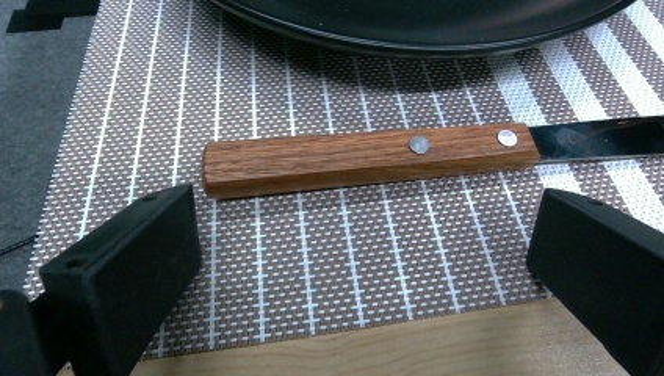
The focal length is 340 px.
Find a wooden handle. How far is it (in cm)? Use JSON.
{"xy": [268, 166], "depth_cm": 9.6}
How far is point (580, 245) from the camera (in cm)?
7.0
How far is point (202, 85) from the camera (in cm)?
12.3
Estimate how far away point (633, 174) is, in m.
0.108
